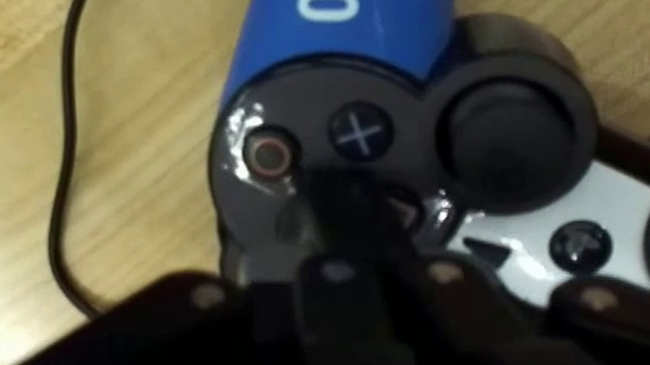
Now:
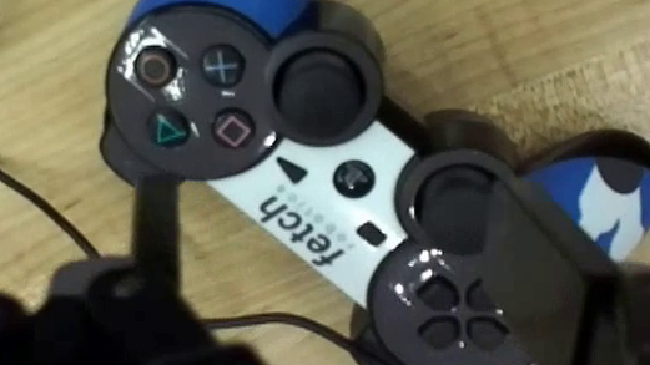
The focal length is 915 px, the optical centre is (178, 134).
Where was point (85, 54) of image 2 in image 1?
[199, 161]
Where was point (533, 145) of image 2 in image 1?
out of view
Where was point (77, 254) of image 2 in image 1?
out of view
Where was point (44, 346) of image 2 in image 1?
on the gripper
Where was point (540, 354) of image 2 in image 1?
on the gripper
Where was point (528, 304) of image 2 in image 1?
on the gripper
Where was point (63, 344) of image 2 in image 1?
on the gripper
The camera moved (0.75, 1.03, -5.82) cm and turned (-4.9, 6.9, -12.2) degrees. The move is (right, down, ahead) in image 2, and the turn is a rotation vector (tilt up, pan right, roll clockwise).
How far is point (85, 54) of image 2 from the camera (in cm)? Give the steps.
Same point in image 1: (199, 161)
Lens distortion: small
Without the rotation = (199, 161) rotated by (4.9, -6.9, 12.2) degrees = (91, 75)
Disparity in y = 75 − 54 = 21 px
Pixels from centre = 75 − 134 = -59 px
Depth = (focal length × move down − pixels from centre × move ahead) ÷ disparity = (915 × 1.03 − (-59) × (-5.82)) ÷ 21 = (942.45 − 343.38) ÷ 21 = 599.07 ÷ 21 = 28.5 cm
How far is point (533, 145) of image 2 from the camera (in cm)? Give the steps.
Same point in image 1: out of view, so can't triangulate
Depth by eye ≈ 26.6 cm
